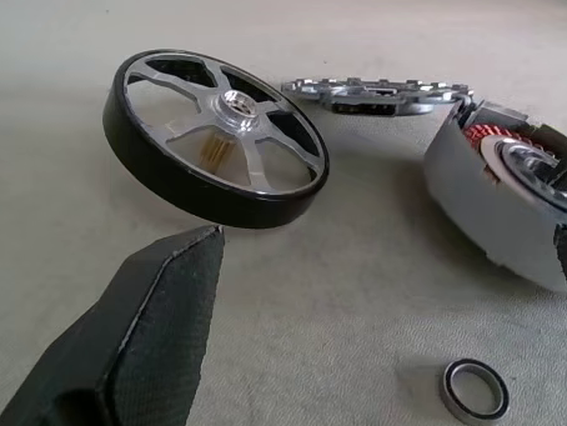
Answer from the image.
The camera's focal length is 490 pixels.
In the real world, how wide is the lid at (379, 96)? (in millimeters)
approximately 18 millimeters
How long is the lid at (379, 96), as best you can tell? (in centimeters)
approximately 8.6 centimeters
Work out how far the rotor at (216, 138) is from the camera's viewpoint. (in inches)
approximately 7.3 inches
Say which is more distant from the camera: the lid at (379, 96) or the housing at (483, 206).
the lid
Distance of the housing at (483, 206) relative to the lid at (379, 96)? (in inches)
approximately 3.0 inches
